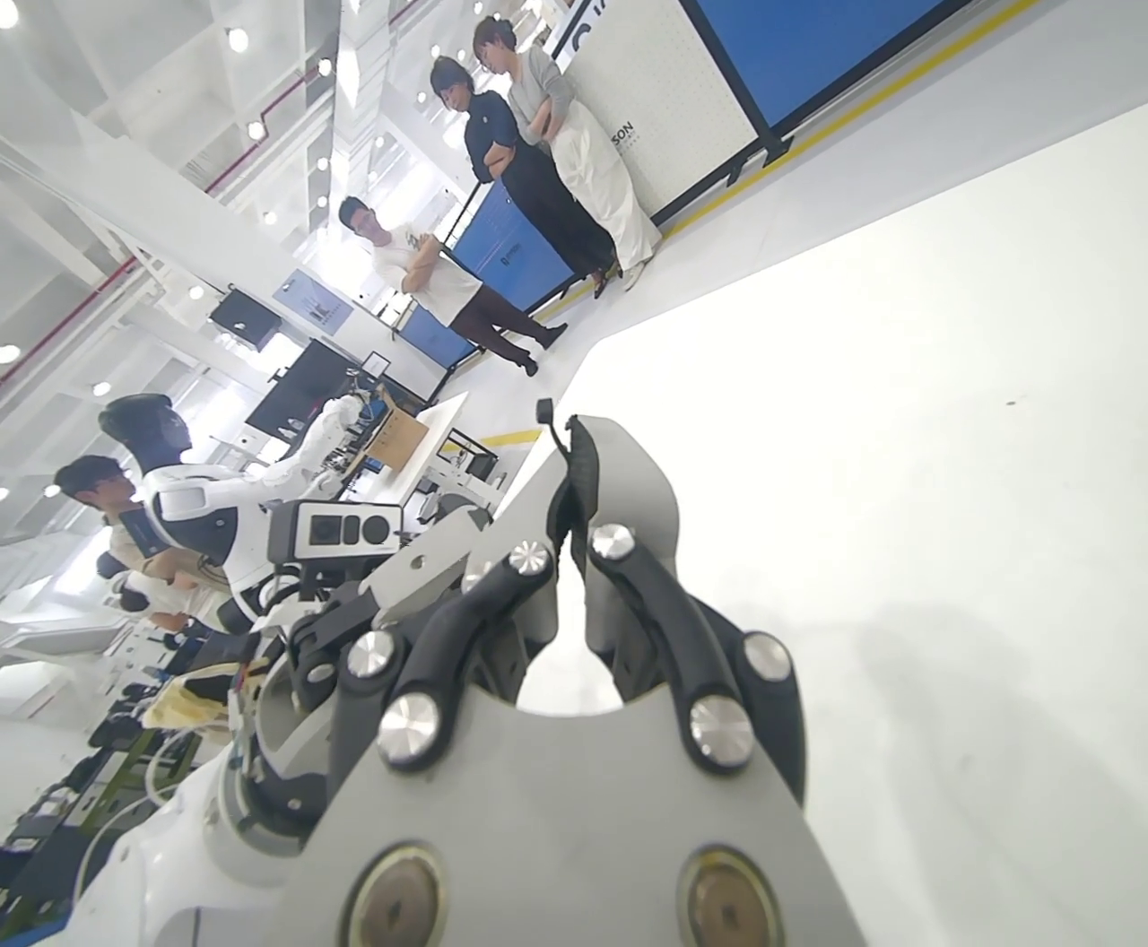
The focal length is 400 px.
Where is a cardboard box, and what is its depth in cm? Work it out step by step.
Location: (400, 435)
Edges: (373, 458), (405, 412)
Apparent size = √((405 - 373)² + (458 - 412)²) = 56 px
Physical size ≈ 22.1 cm
Depth = focal length · physical size / apparent size = 400 · 22.1 / 56 = 157.9 cm
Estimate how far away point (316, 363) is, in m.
3.469
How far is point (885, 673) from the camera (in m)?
0.195
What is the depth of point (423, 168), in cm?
420.5
